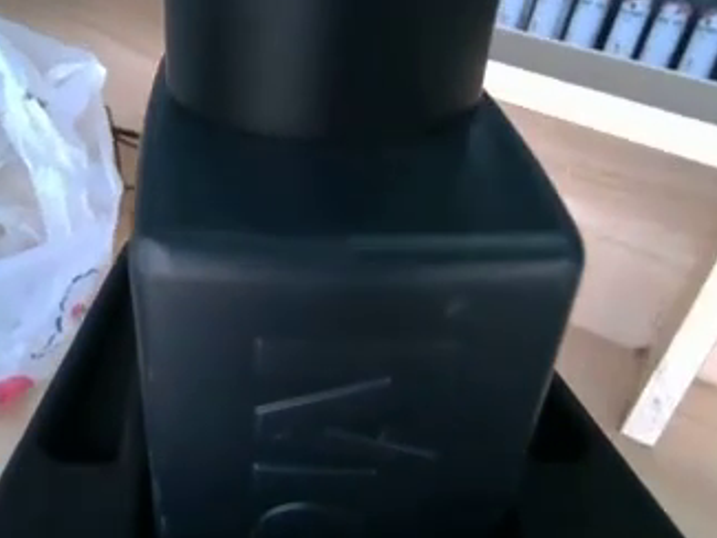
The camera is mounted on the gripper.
What's the z-distance of the black bottle at [351, 318] from the camera, in centimeters? Use a full sentence.
=> Seen from the camera, the black bottle at [351, 318] lies at a depth of 5.9 cm.
distance camera point [318, 23]
Report lengths in centimeters. Use a full sentence.
=> In this image, the depth of point [318, 23] is roughly 6.2 cm.
Distance from point [62, 80] to point [12, 331], in centimeters? Use a full sentence.
=> Point [12, 331] and point [62, 80] sit about 18.8 cm from each other.
Give me the direct distance from the black bottle at [351, 318] to point [665, 300]. Report lengths in centimeters. Use a full sentence.
=> A string stretched from the black bottle at [351, 318] to point [665, 300] would measure 49.1 cm.
For my depth test, please say which of point [62, 80] and point [643, 122] is the farther object. Use a full sentence.
=> Seen from the camera, of point [62, 80] and point [643, 122] the further one is point [62, 80].
how much behind point [168, 164] is point [665, 300]
Report lengths in centimeters. Use a full sentence.
=> Depth-wise, point [665, 300] exceeds point [168, 164] by 44.5 cm.
Order point [338, 203] and point [12, 331] by distance to the camera: which is closest? Use a full sentence.
=> Between point [338, 203] and point [12, 331], the lens is nearest to point [338, 203].
how far is it point [318, 23] to point [643, 122]
Report lengths in centimeters. Use a full sentence.
=> As the crow flies, point [318, 23] to point [643, 122] is 35.0 cm.
